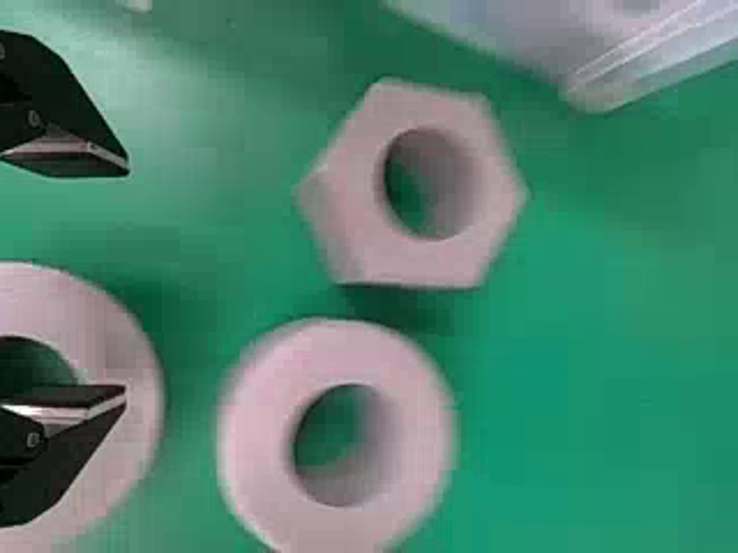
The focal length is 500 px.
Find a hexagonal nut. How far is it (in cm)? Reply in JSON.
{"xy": [344, 231], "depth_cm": 20.8}
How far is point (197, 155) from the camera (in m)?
0.24
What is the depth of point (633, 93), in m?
0.27
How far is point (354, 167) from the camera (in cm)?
20.7
